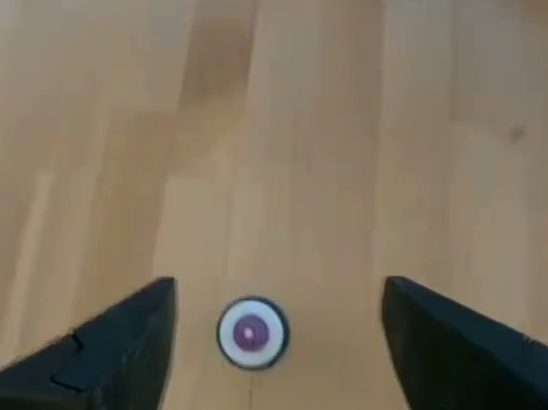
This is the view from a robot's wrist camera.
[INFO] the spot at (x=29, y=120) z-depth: 33 cm
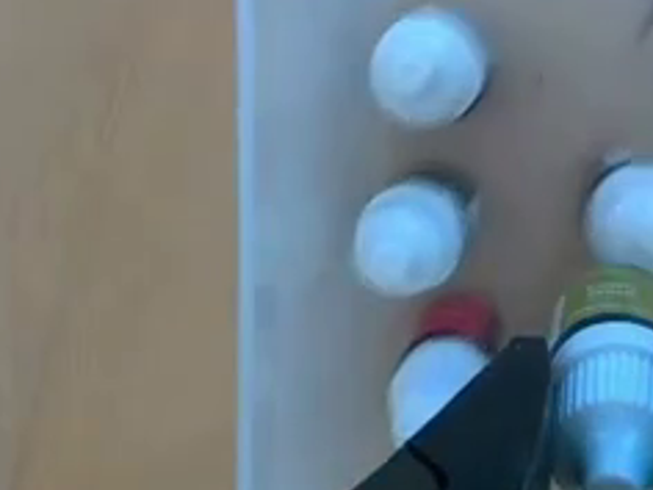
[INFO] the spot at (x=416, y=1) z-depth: 17 cm
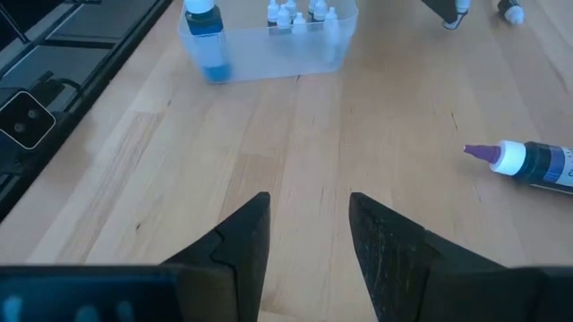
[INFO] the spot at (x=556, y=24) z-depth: 37 cm
